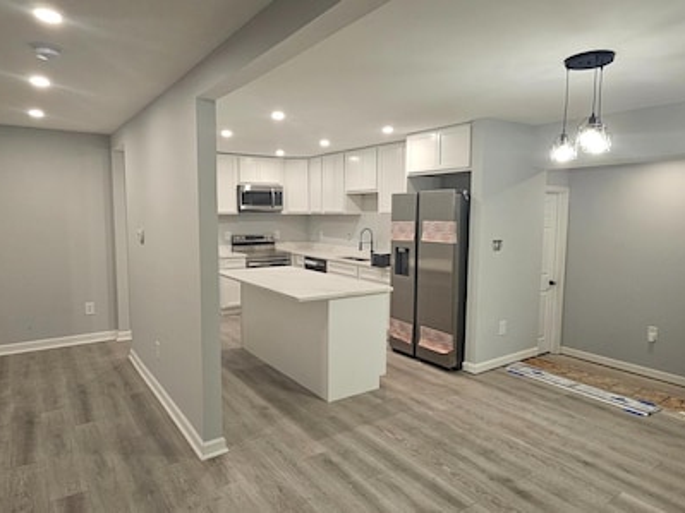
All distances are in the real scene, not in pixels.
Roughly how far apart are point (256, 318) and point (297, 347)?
83 centimetres

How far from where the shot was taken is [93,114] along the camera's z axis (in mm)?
3722

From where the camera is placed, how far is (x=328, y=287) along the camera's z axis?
11.9 ft

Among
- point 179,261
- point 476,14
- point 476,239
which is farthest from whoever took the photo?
point 476,239

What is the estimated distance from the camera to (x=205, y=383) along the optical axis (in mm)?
2659

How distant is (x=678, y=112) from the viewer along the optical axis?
337cm

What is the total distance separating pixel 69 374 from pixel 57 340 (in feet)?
3.28

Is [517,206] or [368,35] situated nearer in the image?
[368,35]

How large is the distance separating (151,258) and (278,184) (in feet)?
11.1

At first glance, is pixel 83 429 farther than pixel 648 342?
No

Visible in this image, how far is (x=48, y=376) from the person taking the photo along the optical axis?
3.93 m

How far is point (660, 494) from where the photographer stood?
7.97 feet

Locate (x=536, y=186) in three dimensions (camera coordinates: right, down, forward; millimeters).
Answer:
(1910, -695, 4427)

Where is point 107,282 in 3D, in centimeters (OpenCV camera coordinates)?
(-264, 29, 498)

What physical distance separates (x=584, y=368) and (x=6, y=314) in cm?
588

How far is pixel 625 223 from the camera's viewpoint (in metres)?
4.50

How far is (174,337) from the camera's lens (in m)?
3.12

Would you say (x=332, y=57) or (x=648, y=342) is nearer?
(x=332, y=57)

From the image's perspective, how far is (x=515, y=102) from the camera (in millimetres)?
3401

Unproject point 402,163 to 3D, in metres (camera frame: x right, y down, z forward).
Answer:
(0.69, -1.07, 5.16)

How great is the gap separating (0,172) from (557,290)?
5.88 m

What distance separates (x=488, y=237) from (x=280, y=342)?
2.15m

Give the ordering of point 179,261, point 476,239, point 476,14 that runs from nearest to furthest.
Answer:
1. point 476,14
2. point 179,261
3. point 476,239
